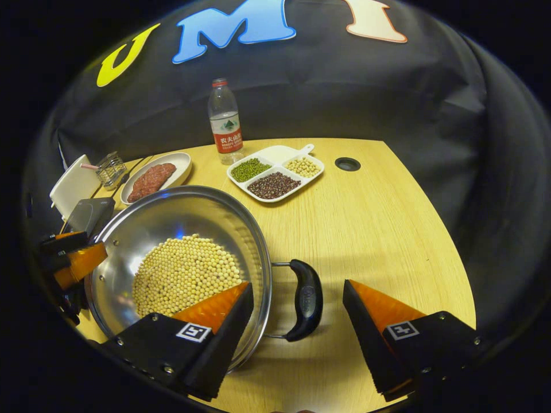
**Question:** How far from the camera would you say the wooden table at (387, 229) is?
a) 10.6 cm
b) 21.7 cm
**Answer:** b

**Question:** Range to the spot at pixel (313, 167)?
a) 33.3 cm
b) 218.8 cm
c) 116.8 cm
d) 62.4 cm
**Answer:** a

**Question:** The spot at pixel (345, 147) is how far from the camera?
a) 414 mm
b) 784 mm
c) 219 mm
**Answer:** a

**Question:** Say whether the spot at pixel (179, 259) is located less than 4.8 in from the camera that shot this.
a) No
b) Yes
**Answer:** a

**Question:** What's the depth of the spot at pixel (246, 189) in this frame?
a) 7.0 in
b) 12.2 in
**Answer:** b

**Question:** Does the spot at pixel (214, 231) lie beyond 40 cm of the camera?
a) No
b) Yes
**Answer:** a

